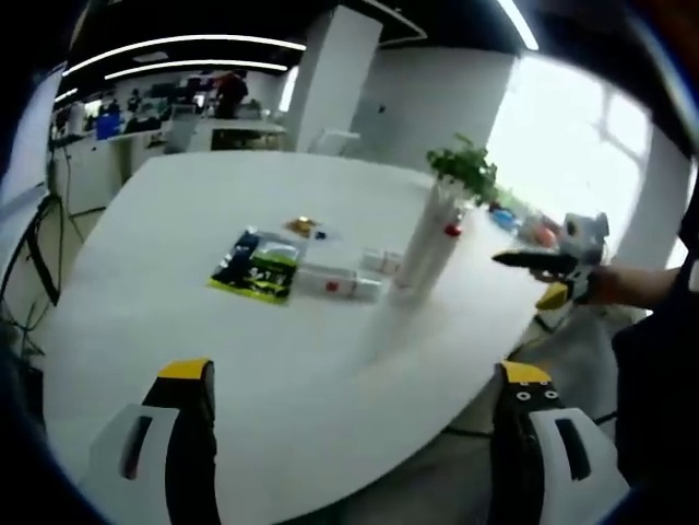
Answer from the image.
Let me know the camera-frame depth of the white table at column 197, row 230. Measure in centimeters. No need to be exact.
36 centimeters

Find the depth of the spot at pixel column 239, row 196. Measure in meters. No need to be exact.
0.51 meters

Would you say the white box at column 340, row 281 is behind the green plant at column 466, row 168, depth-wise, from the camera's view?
No

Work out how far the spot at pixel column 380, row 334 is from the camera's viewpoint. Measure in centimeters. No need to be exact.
29 centimeters

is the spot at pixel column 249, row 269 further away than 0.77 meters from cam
No

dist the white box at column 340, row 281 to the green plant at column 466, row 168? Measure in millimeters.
886 millimeters

